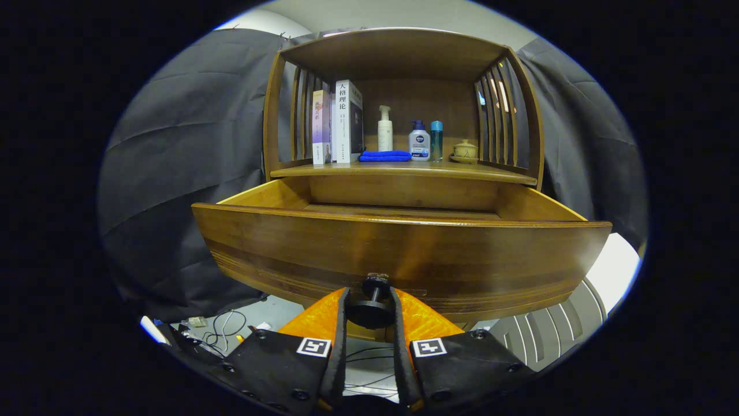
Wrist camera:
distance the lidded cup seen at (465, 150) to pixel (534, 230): 46.2 centimetres
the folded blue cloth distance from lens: 47.8 centimetres
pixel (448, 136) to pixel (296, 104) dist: 49.6 centimetres
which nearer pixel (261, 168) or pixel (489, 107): pixel (489, 107)
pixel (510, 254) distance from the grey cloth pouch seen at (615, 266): not visible
